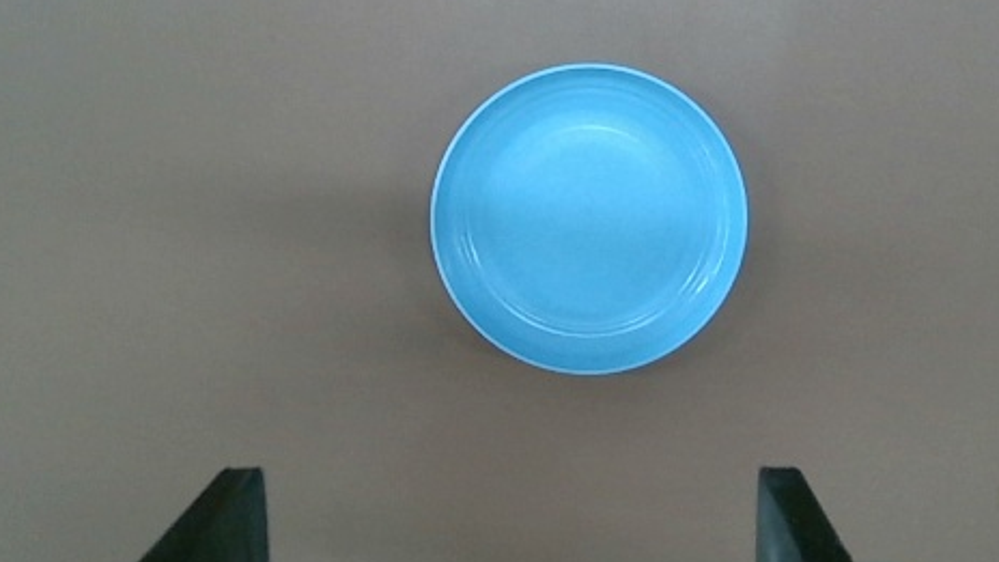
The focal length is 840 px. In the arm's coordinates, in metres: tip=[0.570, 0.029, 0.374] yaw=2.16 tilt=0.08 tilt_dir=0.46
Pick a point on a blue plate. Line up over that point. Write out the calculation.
Blue plate: pixel (588, 216)
Where the gripper would land: (556, 172)
Gap right in the picture ~ 0.020 m
Gap up in the picture ~ -0.029 m
Picture right, in the arm's axes = (cos(yaw), sin(yaw)) = (cos(2.16), sin(2.16)) = (-0.556, 0.831)
Picture up, in the arm's axes = (-sin(yaw), cos(yaw)) = (-0.831, -0.556)
Move = gap right * picture right + gap up * picture up = 0.020 * (-0.556, 0.831) + (-0.029) * (-0.831, -0.556) = (0.013, 0.033) m
New position = tip + move = (0.570, 0.029) + (0.013, 0.033) = (0.583, 0.062) m
Length of the move = sqrt(0.013**2 + 0.033**2) = 0.035 m
Lined up to begin with (within 0.02 m)? 0.035 >= 0.02, so no
